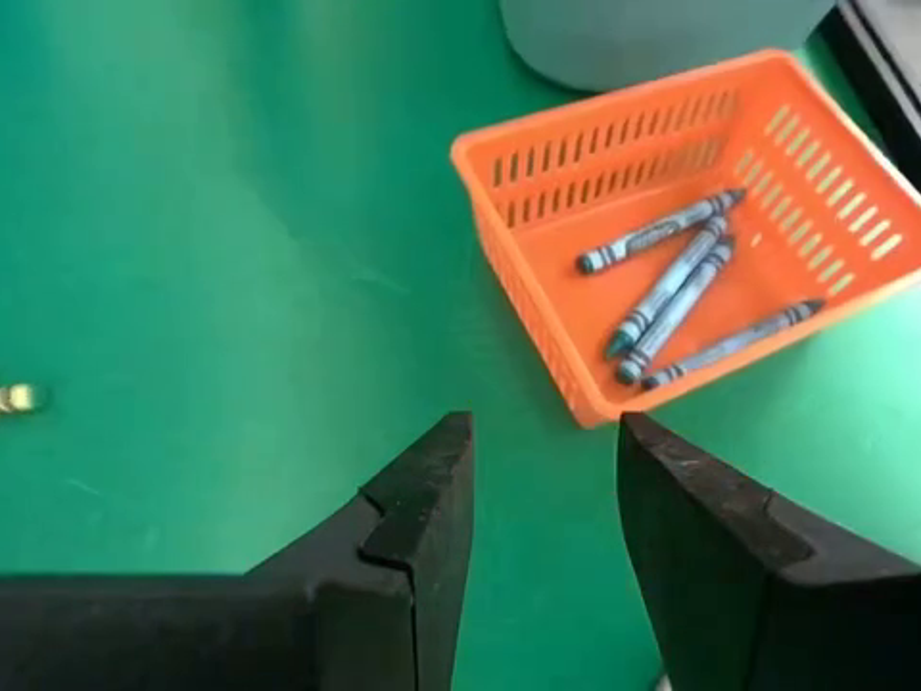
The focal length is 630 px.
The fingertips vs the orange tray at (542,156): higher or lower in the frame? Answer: lower
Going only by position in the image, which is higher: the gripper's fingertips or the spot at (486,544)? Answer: the gripper's fingertips
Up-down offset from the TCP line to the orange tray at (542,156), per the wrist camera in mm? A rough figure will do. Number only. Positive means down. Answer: -38
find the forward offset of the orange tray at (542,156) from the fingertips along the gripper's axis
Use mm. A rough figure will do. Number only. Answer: 149
